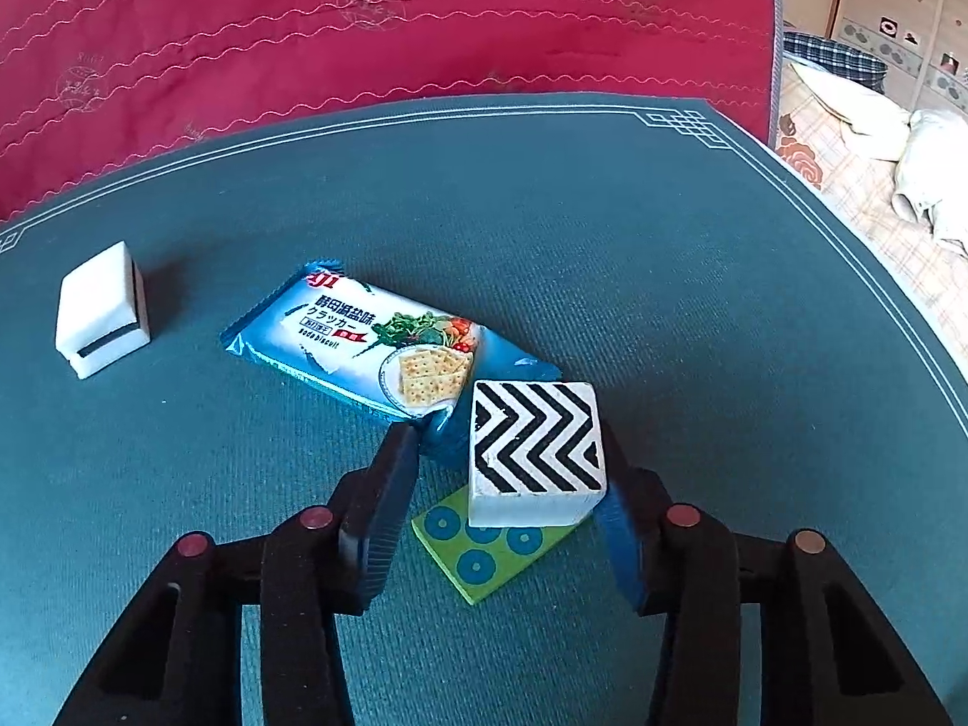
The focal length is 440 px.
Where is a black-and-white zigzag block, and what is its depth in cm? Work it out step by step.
Location: (537, 446)
Endpoints: (471, 453), (603, 456)
Span in the image = √((603 - 471)² + (456 - 453)²) = 132 px
Actual span ≈ 3.0 cm
Distance = focal length × actual span / span in the image = 440 × 3.0 / 132 = 10.0 cm
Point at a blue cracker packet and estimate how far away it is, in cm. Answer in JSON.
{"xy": [402, 359], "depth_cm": 13.4}
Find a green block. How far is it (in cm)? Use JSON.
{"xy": [478, 559], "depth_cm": 10.3}
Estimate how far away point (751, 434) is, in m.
0.144
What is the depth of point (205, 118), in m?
0.313
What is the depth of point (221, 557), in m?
0.065
